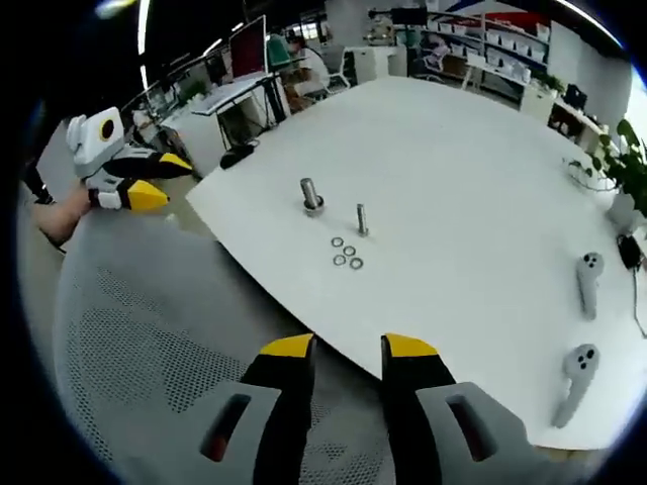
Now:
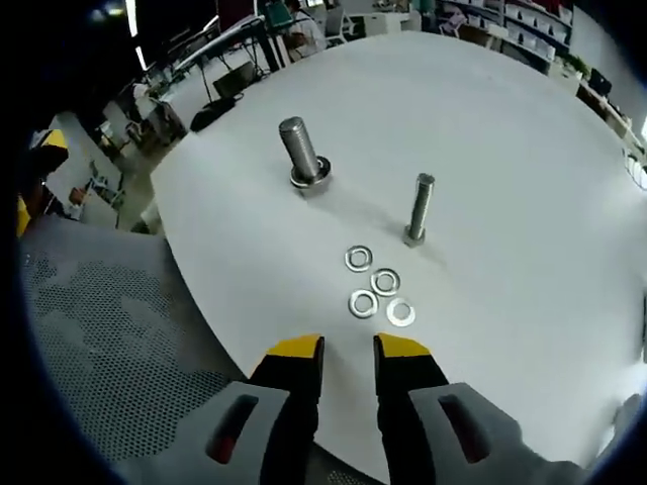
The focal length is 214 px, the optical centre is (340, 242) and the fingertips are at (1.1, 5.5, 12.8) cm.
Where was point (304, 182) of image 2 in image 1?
[311, 209]
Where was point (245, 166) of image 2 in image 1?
[270, 198]
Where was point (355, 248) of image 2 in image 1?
[335, 238]
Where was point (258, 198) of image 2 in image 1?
[282, 217]
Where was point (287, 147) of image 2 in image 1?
[304, 192]
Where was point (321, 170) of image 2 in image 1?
[319, 203]
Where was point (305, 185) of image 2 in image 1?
[311, 210]
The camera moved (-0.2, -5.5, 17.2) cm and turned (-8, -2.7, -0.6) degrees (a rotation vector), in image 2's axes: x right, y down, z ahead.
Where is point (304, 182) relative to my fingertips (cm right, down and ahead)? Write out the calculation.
Same point in image 1: (311, 209)
Lens distortion: too large to triangulate
Depth by eye ≈ 17.0 cm
Right of the camera = (x − centre x) × depth / focal length = (304 − 340) × 17.0 / 214 = -2.9 cm
Down from the camera = (y − centre y) × depth / focal length = (182 − 242) × 17.0 / 214 = -4.8 cm
From the fingertips = (right, down, depth) − fingertips = (-2.9, -4.8, 17.0) − (1.1, 5.5, 12.8) = (-4.0, -10.3, 4.2) cm
Would the fingertips close on that exact spot? no
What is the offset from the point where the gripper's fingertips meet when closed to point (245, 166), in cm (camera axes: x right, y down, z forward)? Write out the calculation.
Same point in image 1: (270, 198)
Lens distortion: too large to triangulate
Depth by eye ≈ 22.5 cm
Right of the camera ≈ -11.3 cm
Down from the camera ≈ -9.1 cm
From the fingertips = (right, down, depth) − fingertips = (-11.3, -9.1, 22.5) − (1.1, 5.5, 12.8) = (-12.4, -14.6, 9.7) cm
Would the fingertips close on that exact spot? no
